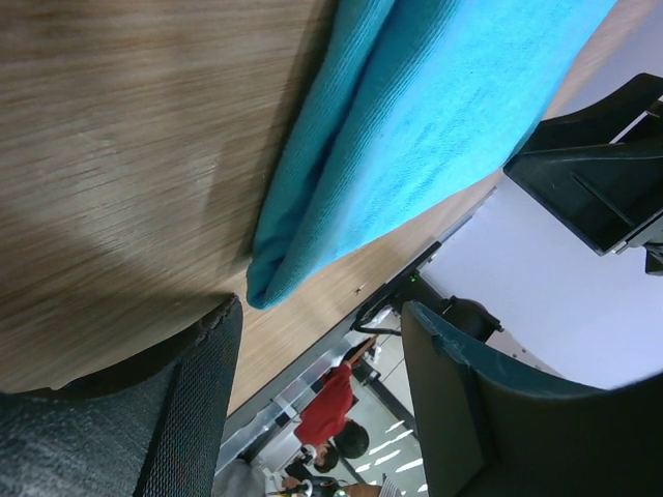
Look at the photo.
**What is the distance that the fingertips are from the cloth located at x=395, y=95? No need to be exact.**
I estimate 8 cm.

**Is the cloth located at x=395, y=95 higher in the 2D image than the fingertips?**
Yes.

